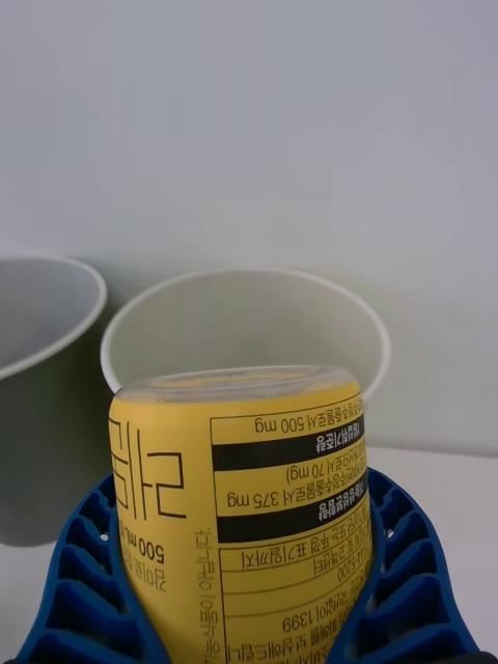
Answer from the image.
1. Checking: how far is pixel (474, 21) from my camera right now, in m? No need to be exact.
around 0.26 m
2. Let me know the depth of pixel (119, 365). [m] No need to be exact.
around 0.30 m
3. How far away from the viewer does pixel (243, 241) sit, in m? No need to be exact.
around 0.36 m
